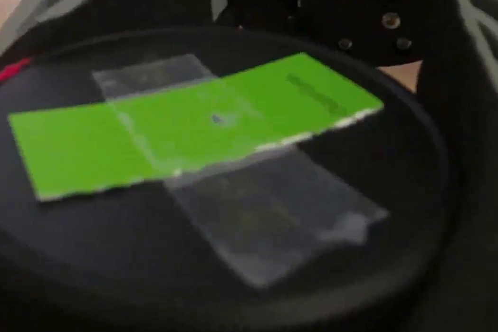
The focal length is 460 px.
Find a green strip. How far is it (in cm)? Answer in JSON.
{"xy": [118, 161], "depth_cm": 6.3}
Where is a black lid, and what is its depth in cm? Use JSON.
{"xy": [105, 288], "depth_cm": 4.6}
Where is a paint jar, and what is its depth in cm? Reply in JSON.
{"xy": [189, 321], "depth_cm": 4.5}
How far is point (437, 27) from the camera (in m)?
0.083
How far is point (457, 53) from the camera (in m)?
0.075
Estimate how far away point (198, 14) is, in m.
0.111
